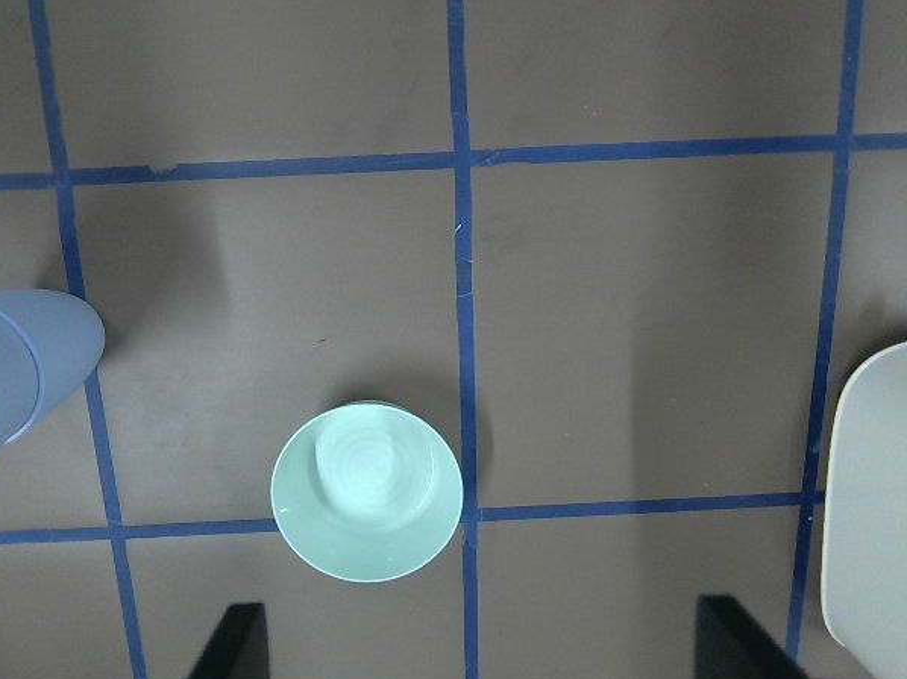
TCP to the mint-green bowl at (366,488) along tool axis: 12.3 inches.
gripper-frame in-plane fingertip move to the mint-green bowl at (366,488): Left: 2.1 inches, down: 2.4 inches.
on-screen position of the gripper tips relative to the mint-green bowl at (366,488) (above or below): Below.
